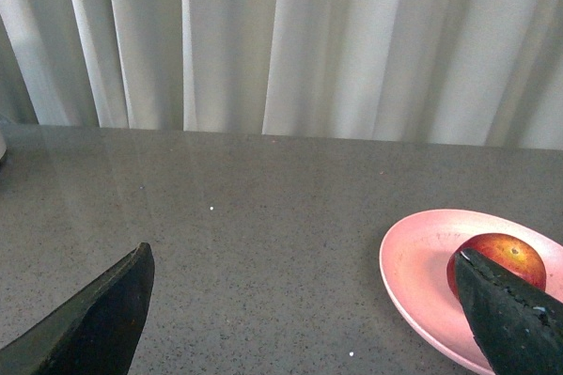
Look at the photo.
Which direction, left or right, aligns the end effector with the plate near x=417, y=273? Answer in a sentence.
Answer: To bring the tool in line with the plate near x=417, y=273, nudge it right.
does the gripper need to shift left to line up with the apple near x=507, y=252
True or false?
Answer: False.
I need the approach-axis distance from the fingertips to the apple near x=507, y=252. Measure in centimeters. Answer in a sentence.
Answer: The gripper's remaining advance to be level with the apple near x=507, y=252 is 18.4 centimeters.
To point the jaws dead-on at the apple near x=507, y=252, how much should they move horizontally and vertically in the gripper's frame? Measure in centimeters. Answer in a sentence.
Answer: It's 21.2 centimeters right and 15.8 centimeters down in the gripper's frame.
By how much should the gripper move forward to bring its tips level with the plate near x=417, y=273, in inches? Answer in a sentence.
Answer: The fingertips would draw even with the plate near x=417, y=273 after a forward move of 9.1 inches.
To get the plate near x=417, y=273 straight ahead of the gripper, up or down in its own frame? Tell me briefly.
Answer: Move the gripper down.
